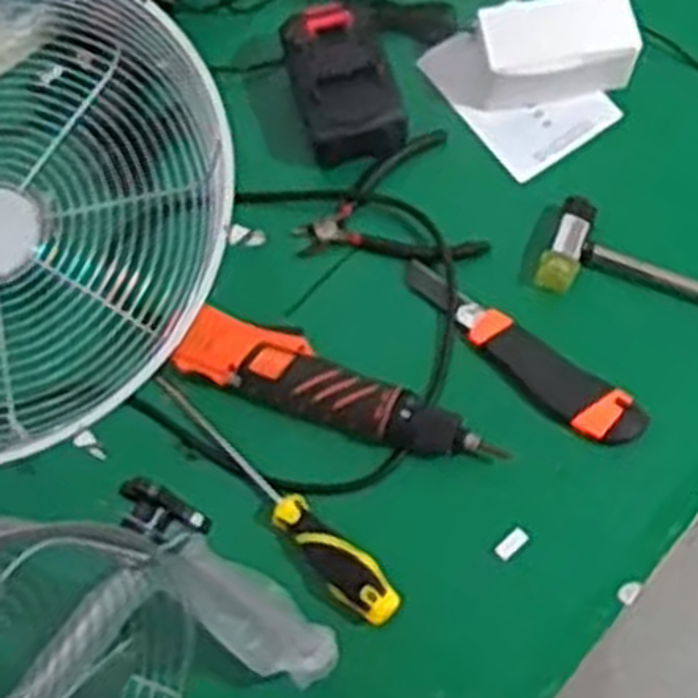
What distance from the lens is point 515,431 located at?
0.843 meters

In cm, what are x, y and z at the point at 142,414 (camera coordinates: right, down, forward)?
(-14.9, 4.8, 85.6)

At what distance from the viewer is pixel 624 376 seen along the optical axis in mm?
840

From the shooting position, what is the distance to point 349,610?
786 mm

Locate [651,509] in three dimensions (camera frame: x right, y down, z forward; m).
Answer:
(0.214, 0.113, 0.809)

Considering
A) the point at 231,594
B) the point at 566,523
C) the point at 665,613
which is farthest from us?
the point at 665,613

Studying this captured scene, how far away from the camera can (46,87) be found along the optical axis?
0.957 meters

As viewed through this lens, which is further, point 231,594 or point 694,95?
point 694,95

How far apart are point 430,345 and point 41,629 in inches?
13.56

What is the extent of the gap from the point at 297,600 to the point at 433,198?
0.326 metres

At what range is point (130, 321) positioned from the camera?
0.890m

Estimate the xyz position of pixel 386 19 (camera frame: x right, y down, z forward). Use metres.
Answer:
(0.031, -0.265, 0.955)

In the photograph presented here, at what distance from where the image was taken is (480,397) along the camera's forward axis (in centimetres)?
85.7

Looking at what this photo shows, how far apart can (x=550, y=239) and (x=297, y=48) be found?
0.237m

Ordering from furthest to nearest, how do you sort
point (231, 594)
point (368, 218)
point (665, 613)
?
point (665, 613), point (368, 218), point (231, 594)

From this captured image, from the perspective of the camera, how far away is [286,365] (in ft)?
2.750

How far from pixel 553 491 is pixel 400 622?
0.143 metres

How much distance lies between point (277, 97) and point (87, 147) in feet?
0.520

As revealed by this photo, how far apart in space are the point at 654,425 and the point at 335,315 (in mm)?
251

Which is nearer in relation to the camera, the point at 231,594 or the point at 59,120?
the point at 231,594

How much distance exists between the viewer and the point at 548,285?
2.863 ft

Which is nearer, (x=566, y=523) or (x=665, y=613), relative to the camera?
(x=566, y=523)

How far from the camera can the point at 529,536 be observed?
81.4 cm
